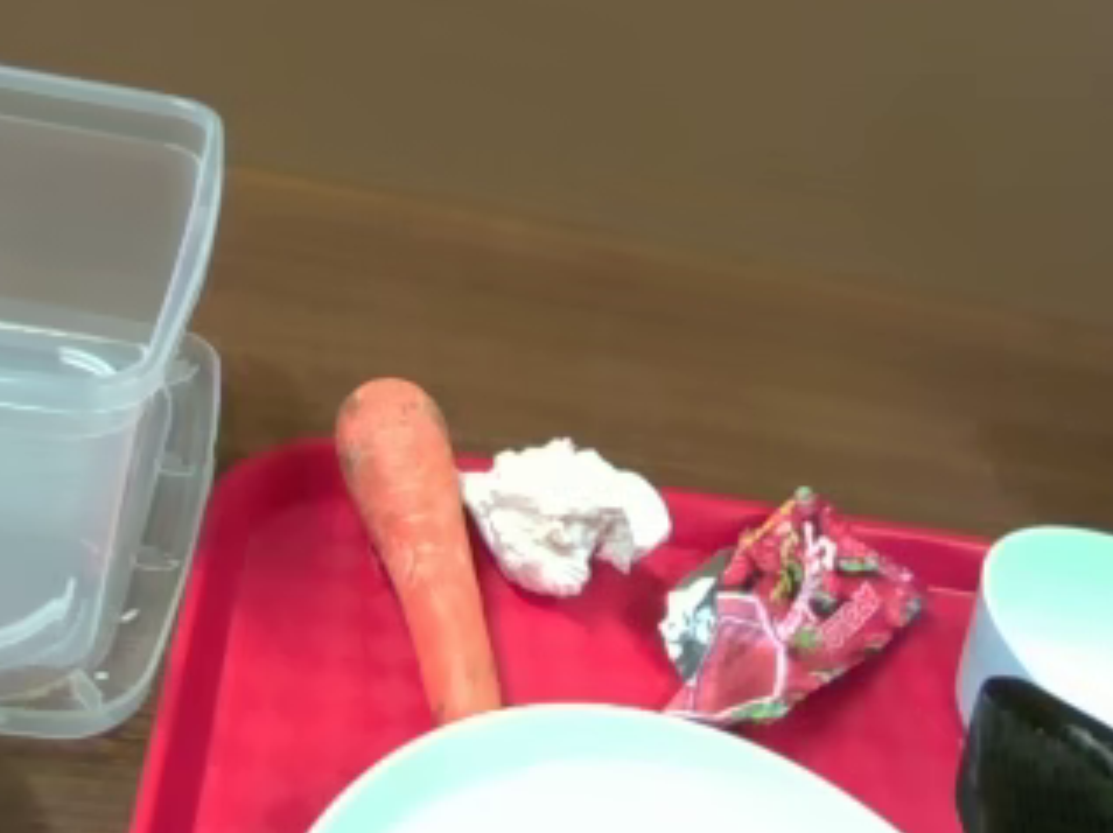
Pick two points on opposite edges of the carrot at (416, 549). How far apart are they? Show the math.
Real span ≈ 2.6 cm
Edge pixels: (383, 558), (467, 537)
Span in the image = √((467 − 383)² + (558 − 537)²) = 87 px
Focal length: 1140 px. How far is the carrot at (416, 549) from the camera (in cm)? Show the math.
Depth = focal length × real span / span in the image = 1140 × 2.6 / 87 = 34.1 cm
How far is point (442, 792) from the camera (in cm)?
27.6
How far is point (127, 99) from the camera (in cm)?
37.8
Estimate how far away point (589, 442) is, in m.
0.456
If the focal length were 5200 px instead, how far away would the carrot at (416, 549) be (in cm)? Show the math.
Depth = focal length × real span / span in the image = 5200 × 2.6 / 87 = 155.4 cm
